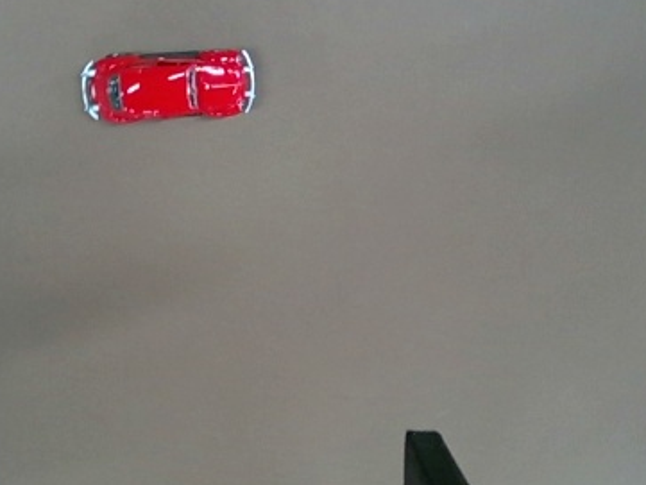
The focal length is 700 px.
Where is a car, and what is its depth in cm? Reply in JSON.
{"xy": [127, 86], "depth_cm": 46.5}
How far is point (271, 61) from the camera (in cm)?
49.2
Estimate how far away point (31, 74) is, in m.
0.48
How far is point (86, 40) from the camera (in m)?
0.48
